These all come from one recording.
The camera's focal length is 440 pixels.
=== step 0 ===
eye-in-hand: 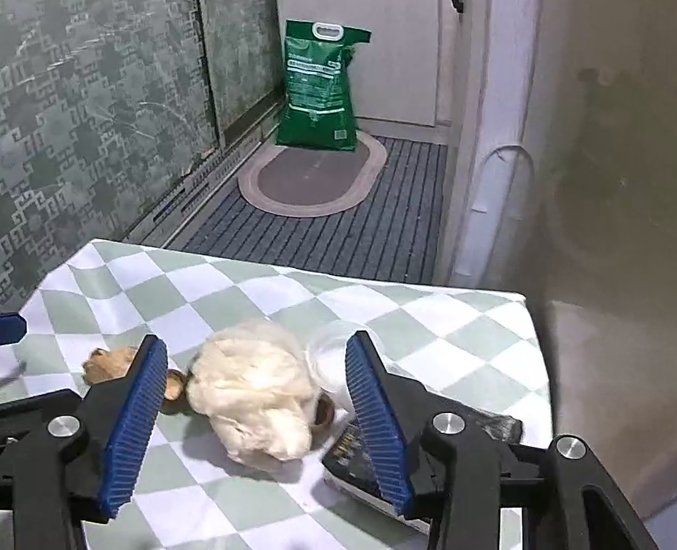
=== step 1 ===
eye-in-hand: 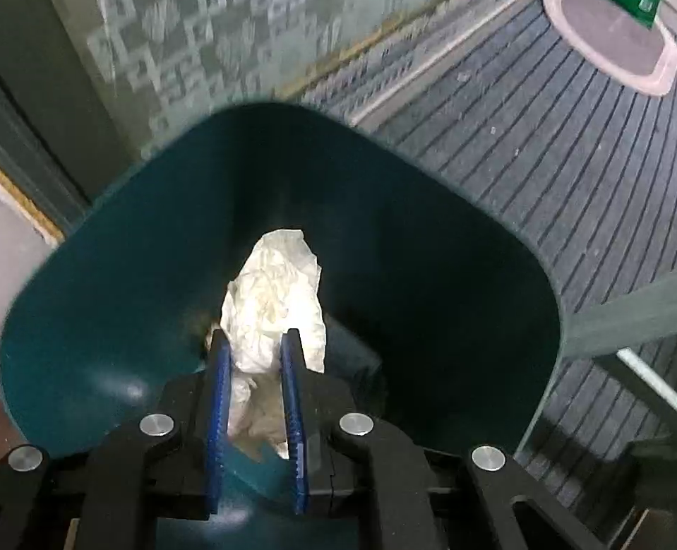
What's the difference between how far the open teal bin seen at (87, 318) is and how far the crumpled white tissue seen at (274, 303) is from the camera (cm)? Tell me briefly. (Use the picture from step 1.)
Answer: 9.0 cm more distance.
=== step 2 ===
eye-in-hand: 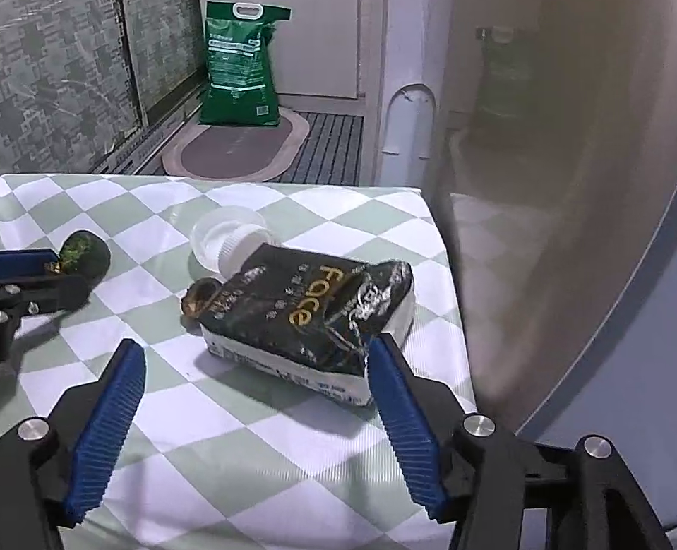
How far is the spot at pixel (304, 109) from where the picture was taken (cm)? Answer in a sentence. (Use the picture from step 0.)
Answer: Its depth is about 131.3 cm.
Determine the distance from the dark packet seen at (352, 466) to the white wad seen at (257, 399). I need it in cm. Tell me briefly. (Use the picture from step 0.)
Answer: Just about 5.2 cm.
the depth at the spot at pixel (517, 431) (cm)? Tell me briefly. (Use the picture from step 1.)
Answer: Roughly 17.7 cm from the viewpoint.
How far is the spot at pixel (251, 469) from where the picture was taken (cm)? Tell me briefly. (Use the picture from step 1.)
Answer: Maybe 40.5 cm.
